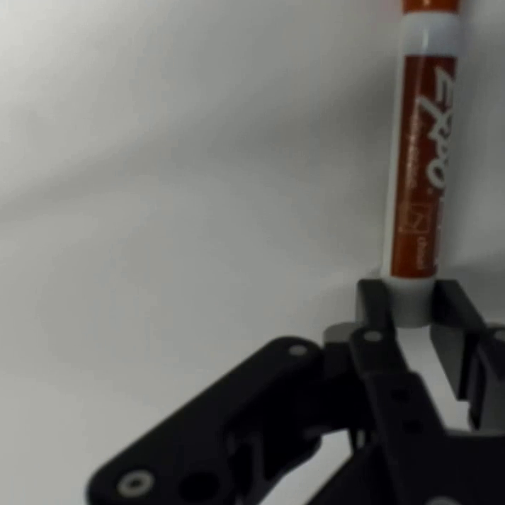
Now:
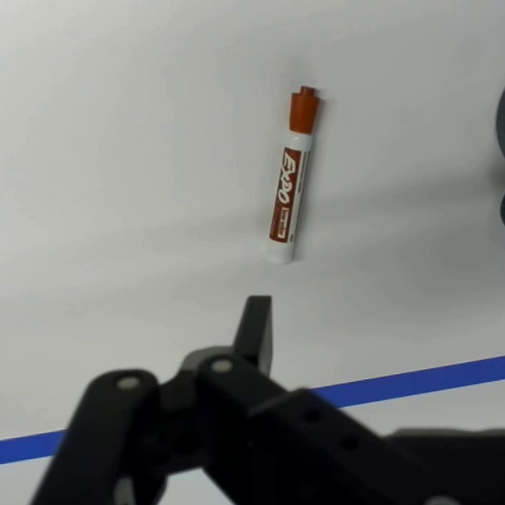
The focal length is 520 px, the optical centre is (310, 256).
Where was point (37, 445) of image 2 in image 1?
out of view
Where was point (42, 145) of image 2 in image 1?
out of view
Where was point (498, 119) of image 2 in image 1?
out of view
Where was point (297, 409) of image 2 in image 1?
on the gripper
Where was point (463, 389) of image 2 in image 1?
out of view
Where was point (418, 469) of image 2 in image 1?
on the gripper
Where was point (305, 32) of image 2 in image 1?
out of view
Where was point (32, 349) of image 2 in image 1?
out of view
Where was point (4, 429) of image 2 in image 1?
out of view
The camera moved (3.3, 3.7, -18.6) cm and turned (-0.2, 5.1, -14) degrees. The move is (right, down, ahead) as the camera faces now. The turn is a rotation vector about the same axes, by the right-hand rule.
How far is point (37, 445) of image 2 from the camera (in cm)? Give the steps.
Same point in image 1: out of view, so can't triangulate
Estimated depth ≈ 42.4 cm
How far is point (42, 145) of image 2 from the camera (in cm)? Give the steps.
Same point in image 1: out of view, so can't triangulate
Estimated depth ≈ 33.8 cm
